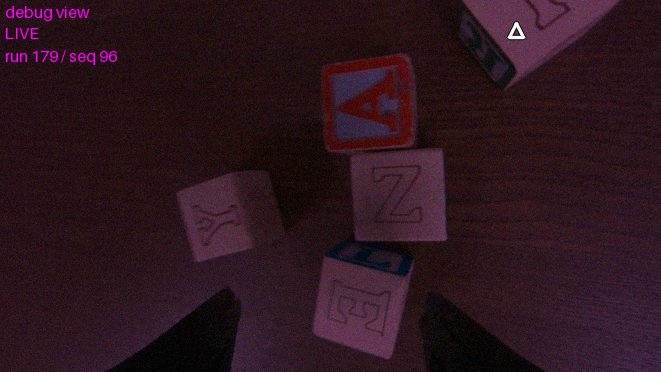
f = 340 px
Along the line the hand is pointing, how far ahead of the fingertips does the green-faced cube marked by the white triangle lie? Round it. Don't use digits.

Four centimetres

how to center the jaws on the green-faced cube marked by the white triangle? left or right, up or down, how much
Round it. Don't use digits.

Six centimetres right and seven centimetres up

